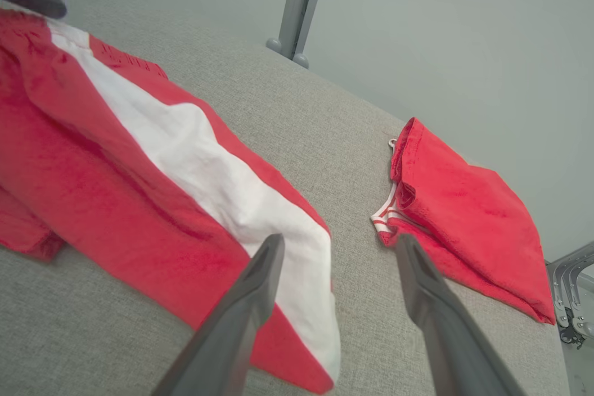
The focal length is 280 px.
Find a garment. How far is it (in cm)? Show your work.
Location: (453, 205)
Edges: (389, 174), (547, 281)
Span in pixels = sqrt((547 - 389)**2 + (281 - 174)**2) = 191 px
Actual span ~ 21.1 cm
Distance from the camera = focal length * actual span / span in pixels = 280 * 21.1 / 191 = 30.9 cm
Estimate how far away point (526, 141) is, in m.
0.66
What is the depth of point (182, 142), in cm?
13.0
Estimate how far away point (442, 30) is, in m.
0.56
